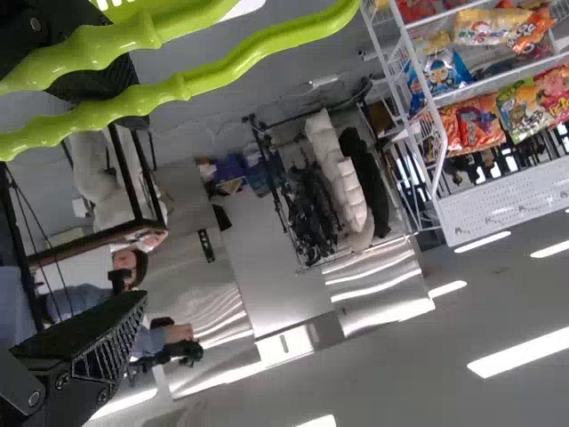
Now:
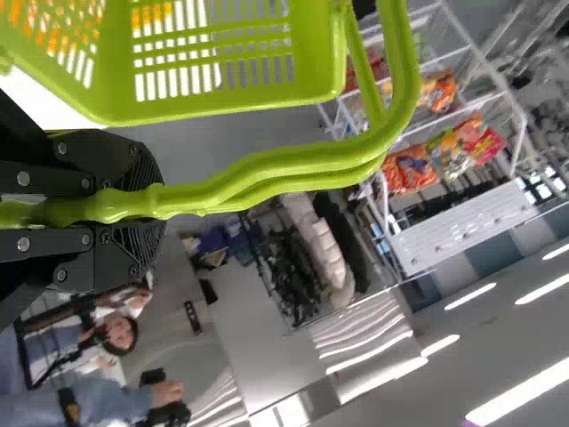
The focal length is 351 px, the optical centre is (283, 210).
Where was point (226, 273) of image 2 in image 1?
[241, 202]
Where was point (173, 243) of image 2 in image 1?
[189, 169]
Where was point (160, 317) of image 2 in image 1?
[174, 242]
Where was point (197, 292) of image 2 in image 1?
[210, 217]
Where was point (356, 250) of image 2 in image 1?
[380, 193]
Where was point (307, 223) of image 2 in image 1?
[331, 161]
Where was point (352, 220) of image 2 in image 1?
[379, 159]
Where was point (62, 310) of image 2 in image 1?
[75, 246]
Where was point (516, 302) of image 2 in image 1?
[532, 255]
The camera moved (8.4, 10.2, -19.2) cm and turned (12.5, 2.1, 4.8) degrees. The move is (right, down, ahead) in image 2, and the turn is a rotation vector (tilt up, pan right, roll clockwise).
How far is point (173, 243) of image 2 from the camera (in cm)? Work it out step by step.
Same point in image 1: (189, 169)
Lens distortion: small
Corrected for the turn = (189, 169) rotated by (-12.5, -2.1, -4.8) degrees = (175, 254)
Parallax in y = 254 − 243 = 11 px
Pixels from centre = 254 − 210 = 44 px
Depth = (focal length × move down − pixels from centre × move ahead) ÷ parallax = (351 × 10.2 − 44 × (-19.2)) ÷ 11 = (3580.2 − (-844.8)) ÷ 11 = 4425 ÷ 11 = 402.3 cm
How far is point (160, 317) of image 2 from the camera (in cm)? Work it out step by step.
Same point in image 1: (174, 242)
Lens distortion: small
Corrected for the turn = (174, 242) rotated by (-12.5, -2.1, -4.8) degrees = (161, 333)
Parallax in y = 333 − 317 = 16 px
Pixels from centre = 333 − 210 = 123 px
Depth = (focal length × move down − pixels from centre × move ahead) ÷ parallax = (351 × 10.2 − 123 × (-19.2)) ÷ 16 = (3580.2 − (-2361.6)) ÷ 16 = 5941.8 ÷ 16 = 371.4 cm
